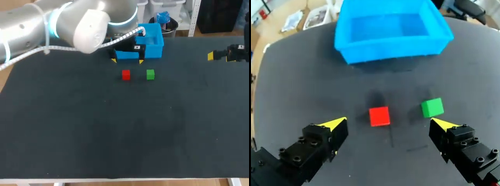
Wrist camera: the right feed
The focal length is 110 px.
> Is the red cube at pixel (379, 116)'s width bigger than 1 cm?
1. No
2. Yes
2
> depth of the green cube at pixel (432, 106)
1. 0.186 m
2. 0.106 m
1
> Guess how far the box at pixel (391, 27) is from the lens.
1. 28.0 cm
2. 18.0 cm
1
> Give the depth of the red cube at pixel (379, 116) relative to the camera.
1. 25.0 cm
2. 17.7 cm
2
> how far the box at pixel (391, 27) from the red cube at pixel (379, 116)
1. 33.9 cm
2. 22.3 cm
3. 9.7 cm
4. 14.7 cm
2
